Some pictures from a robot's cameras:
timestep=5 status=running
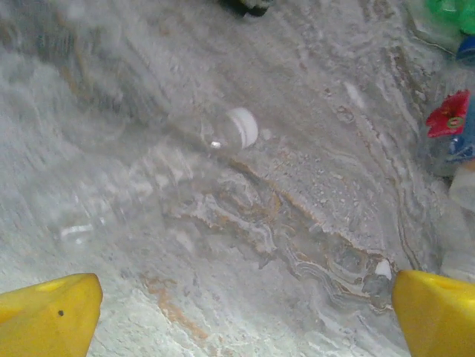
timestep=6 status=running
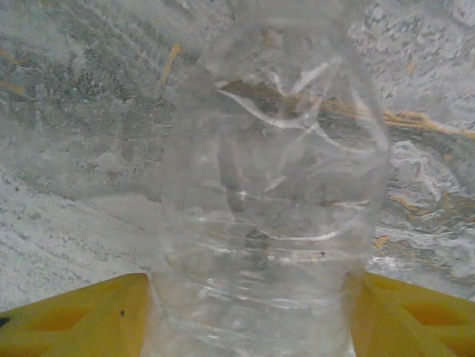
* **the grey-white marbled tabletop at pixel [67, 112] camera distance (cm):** 10
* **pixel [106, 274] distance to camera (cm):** 12
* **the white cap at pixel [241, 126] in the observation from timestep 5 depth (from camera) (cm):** 25
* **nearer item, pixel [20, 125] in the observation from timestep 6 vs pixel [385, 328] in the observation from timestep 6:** pixel [385, 328] in the observation from timestep 6
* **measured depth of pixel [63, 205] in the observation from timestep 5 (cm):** 20
